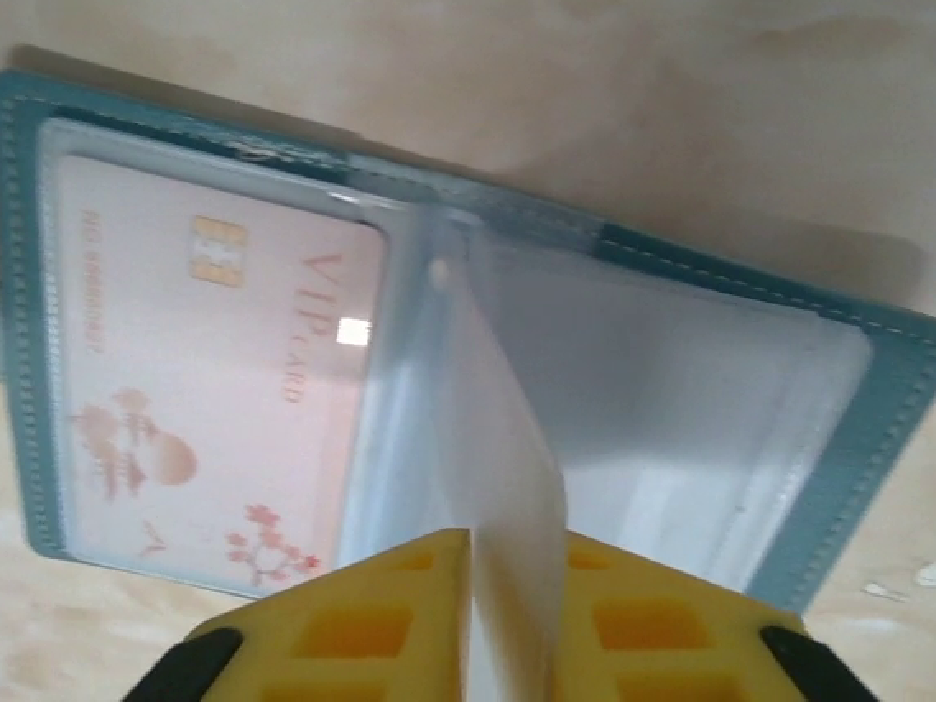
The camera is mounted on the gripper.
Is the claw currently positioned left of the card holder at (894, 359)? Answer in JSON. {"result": true}
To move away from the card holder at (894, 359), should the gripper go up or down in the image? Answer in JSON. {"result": "down"}
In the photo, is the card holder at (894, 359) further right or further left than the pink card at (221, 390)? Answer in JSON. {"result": "right"}
